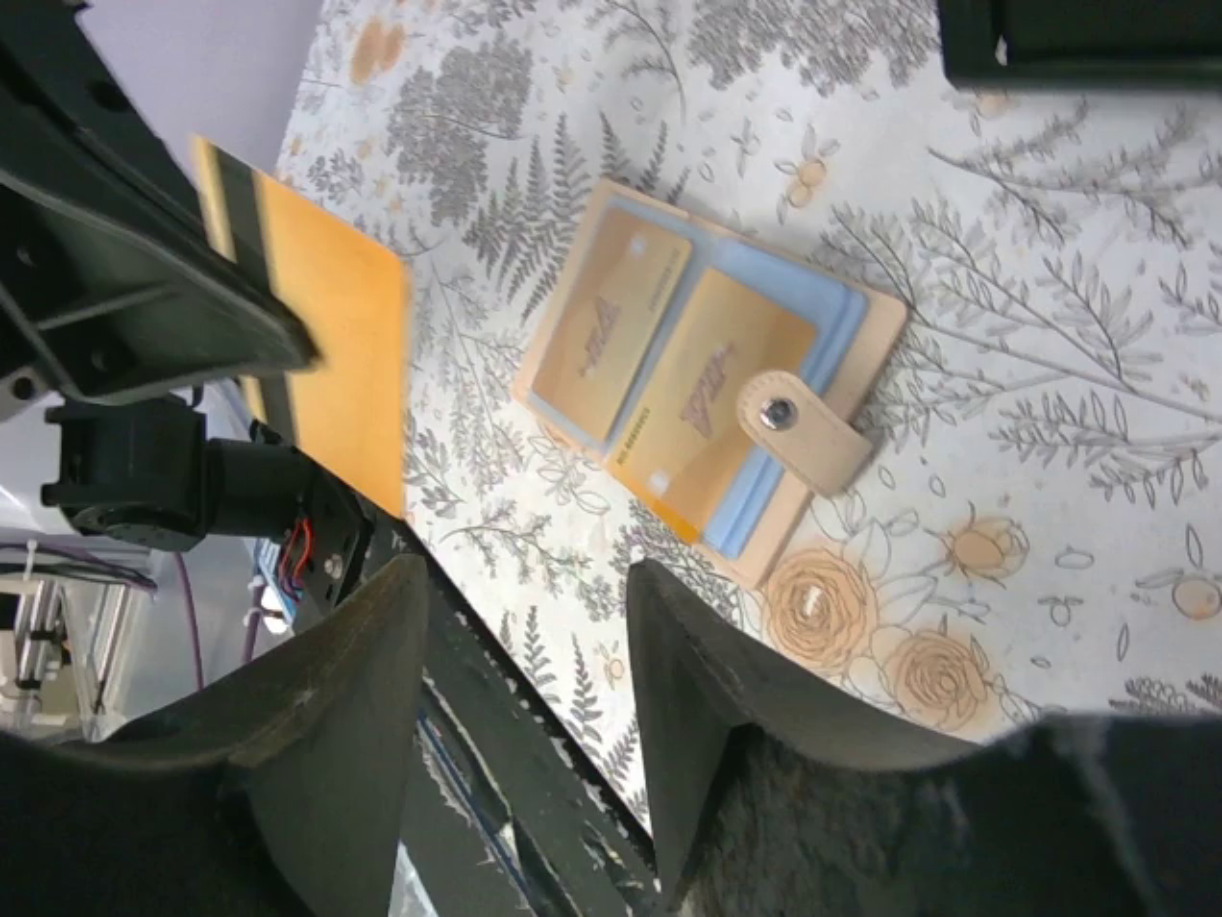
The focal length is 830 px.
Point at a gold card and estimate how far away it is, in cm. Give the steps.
Position in the image: (638, 254)
Edges: (565, 418), (651, 223)
Size in the image = √((651 − 565)² + (418 − 223)²) = 213 px
Actual size ≈ 8.6 cm
Distance from the camera = focal length × actual size ÷ size in the image = 830 × 8.6 ÷ 213 = 33.5 cm
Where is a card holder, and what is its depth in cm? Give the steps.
Position in the image: (775, 335)
Edges: (653, 509), (762, 246)
Size in the image = √((762 − 653)² + (509 − 246)²) = 285 px
Actual size ≈ 9.9 cm
Distance from the camera = focal length × actual size ÷ size in the image = 830 × 9.9 ÷ 285 = 28.8 cm
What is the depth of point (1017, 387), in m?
0.222
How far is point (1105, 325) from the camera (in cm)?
20.7
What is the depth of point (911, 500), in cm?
24.1
